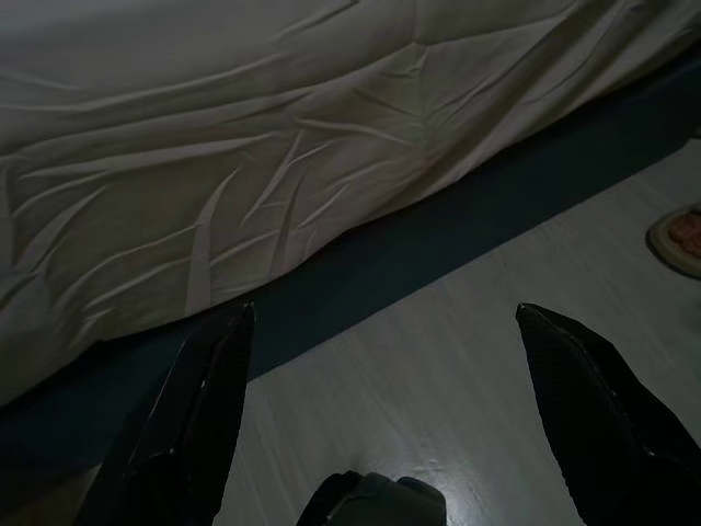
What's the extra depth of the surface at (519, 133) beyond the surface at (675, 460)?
336 mm.
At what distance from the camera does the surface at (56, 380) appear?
363 mm.
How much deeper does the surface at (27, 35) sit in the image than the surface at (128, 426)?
141 mm.
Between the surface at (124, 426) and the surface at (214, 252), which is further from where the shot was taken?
The surface at (214, 252).
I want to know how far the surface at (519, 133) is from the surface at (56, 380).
446 mm.
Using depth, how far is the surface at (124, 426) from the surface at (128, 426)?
1 mm.
